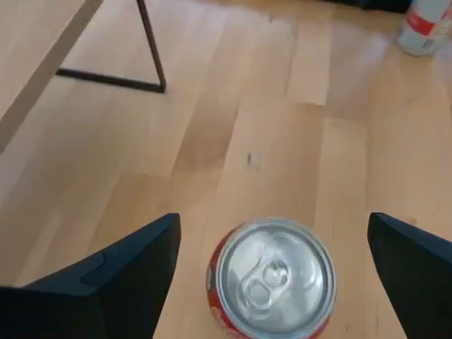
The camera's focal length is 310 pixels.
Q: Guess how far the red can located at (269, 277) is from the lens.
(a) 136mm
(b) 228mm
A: a
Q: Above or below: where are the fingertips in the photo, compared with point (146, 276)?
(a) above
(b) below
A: a
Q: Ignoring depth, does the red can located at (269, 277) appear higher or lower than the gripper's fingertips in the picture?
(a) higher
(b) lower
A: b
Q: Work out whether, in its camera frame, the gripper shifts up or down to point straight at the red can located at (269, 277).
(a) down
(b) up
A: a
